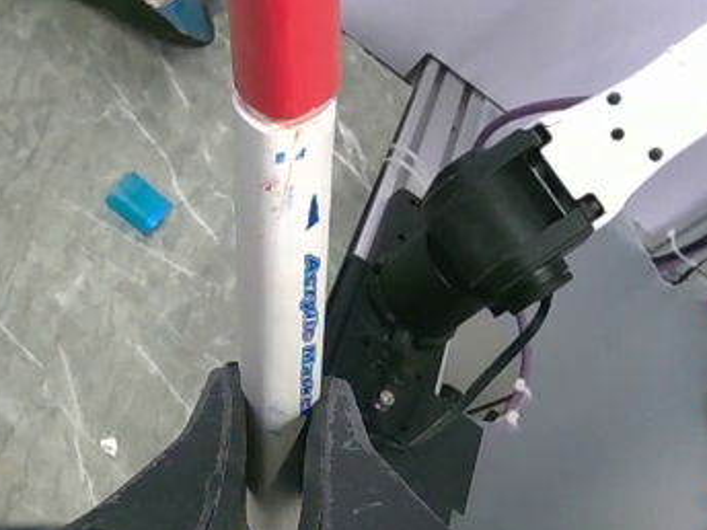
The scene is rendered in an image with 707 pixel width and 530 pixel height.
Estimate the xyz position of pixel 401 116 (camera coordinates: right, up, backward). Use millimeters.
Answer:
(39, 121, -663)

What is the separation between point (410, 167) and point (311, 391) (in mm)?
519

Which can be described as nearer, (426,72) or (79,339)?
(79,339)

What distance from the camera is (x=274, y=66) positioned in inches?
3.43

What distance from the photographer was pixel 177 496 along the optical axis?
88 mm

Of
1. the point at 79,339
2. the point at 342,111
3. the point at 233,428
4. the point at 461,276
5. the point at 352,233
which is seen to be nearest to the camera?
the point at 233,428

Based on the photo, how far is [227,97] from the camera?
553 mm

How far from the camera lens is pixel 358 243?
549mm

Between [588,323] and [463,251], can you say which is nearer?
[463,251]

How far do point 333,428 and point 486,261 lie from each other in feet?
1.055

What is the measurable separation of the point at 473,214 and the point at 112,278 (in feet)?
0.636

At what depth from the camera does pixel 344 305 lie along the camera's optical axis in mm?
507

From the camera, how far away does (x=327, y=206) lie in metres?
0.105

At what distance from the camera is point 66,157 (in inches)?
17.70

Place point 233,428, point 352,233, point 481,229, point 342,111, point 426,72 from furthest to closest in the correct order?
point 426,72 → point 342,111 → point 352,233 → point 481,229 → point 233,428

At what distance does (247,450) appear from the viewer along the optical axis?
103 mm

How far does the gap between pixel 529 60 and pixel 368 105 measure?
16.7cm

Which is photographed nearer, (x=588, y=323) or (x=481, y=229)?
(x=481, y=229)

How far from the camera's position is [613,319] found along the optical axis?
0.673 metres

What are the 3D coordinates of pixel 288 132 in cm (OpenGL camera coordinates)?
(-0.7, 1.5, -9.3)

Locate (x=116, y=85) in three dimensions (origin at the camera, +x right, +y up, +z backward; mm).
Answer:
(-148, 112, -500)

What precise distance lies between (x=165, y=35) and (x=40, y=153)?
0.421ft

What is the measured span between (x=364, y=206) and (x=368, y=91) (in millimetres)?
125
